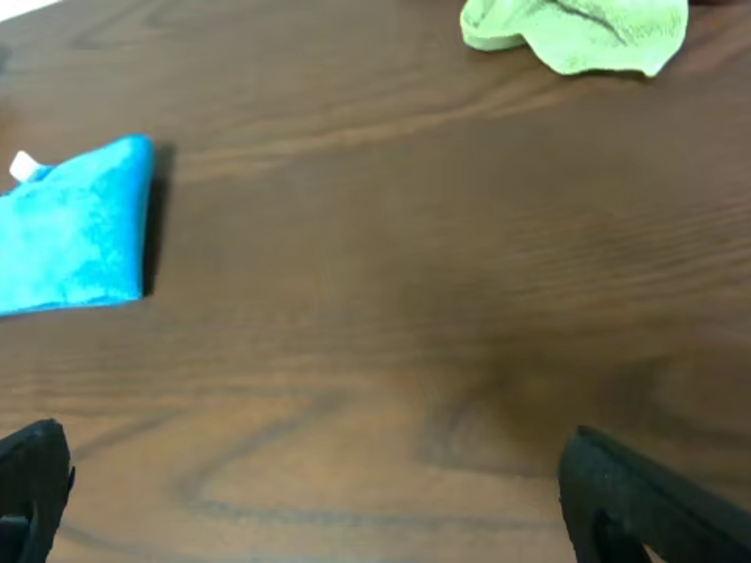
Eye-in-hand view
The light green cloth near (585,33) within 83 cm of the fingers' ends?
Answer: yes
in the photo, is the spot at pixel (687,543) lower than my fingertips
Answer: Yes.
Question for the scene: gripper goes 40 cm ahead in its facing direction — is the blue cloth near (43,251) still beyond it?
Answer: no
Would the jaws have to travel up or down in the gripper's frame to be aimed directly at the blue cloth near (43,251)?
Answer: The gripper should go down.
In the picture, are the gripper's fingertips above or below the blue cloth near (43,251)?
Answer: The gripper's fingertips appear below the blue cloth near (43,251) in the picture.
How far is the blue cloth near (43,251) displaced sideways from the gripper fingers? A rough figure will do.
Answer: 18 cm left, roughly.
